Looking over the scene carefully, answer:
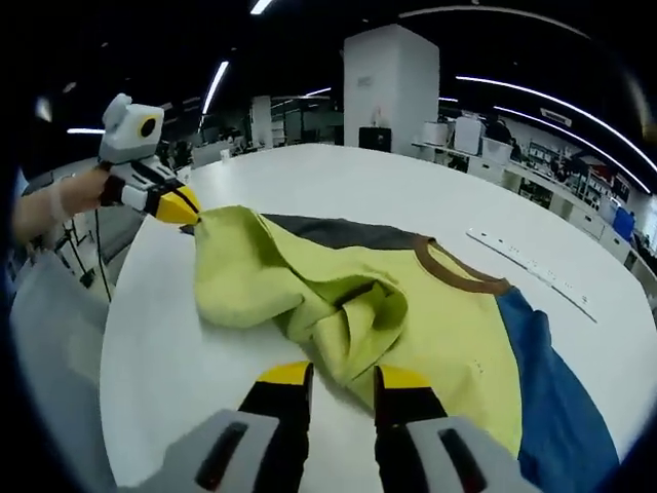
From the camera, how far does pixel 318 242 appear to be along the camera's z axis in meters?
0.29

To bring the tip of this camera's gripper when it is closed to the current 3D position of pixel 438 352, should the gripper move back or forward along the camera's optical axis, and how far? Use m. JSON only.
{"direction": "forward", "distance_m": 0.025}

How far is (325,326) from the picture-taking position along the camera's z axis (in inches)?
5.98

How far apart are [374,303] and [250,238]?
129 millimetres

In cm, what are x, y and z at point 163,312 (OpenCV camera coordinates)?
(-20.5, 5.9, 18.7)

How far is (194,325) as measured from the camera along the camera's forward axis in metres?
0.17

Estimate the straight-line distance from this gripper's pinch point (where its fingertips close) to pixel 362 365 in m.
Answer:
0.01

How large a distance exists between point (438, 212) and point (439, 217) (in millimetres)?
27

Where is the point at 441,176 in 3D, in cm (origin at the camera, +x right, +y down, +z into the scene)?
(34.6, -29.1, 63.4)

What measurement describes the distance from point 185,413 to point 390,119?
9.144ft

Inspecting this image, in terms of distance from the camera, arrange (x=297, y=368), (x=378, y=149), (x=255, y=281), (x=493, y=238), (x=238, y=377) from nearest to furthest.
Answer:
(x=297, y=368) → (x=238, y=377) → (x=255, y=281) → (x=493, y=238) → (x=378, y=149)

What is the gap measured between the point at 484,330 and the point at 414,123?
2870mm

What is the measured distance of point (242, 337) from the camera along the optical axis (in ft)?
0.54

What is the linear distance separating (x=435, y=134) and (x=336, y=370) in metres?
2.58

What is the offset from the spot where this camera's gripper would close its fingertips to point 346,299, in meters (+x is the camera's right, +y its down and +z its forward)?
(-0.006, -0.027, 0.036)

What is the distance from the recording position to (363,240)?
294 millimetres

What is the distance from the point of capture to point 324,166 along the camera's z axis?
697 millimetres

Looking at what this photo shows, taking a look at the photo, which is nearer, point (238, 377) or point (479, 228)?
point (238, 377)

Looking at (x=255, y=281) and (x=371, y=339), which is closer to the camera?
(x=371, y=339)

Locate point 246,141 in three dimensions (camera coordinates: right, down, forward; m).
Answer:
(-2.344, -3.070, 4.509)

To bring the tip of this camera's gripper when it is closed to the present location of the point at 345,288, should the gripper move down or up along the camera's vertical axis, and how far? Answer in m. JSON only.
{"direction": "up", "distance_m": 0.036}

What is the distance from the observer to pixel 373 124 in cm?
230.1

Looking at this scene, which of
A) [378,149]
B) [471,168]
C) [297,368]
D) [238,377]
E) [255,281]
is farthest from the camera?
[378,149]

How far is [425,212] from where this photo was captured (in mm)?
381

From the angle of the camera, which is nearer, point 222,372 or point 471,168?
point 222,372

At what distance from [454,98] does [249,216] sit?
18.536 feet

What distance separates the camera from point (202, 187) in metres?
0.65
